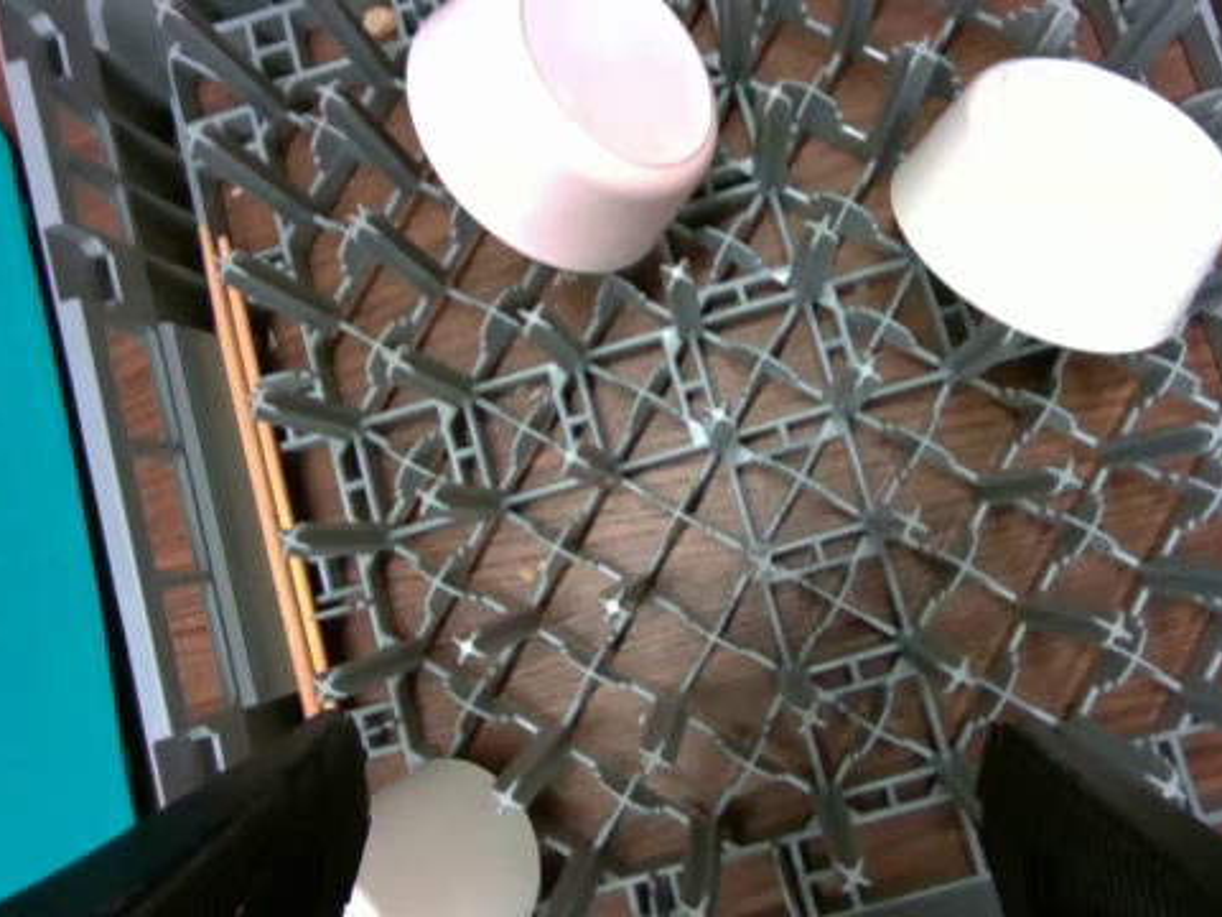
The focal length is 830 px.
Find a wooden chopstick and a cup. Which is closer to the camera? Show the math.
Wooden chopstick: at (281, 576), depth ≈ 35.4 cm
Cup: at (1067, 187), depth ≈ 26.2 cm
Compare the depths: 26.2 < 35.4
Answer: cup
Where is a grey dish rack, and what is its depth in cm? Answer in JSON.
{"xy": [138, 154], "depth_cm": 36.2}
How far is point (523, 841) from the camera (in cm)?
30.9
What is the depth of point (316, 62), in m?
0.394
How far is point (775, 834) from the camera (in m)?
0.352
